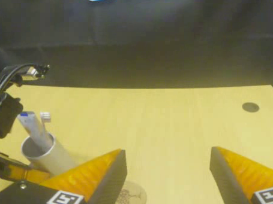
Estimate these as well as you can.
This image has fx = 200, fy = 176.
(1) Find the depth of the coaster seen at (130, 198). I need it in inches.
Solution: 12.7in.
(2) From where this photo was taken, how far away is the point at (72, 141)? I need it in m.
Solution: 0.472m.
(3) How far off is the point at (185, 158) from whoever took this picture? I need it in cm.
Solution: 39.2cm.
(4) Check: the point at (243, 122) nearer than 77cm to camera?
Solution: Yes.
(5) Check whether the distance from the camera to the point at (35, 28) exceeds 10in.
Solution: Yes.
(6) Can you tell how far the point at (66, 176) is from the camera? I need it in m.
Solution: 0.112m.
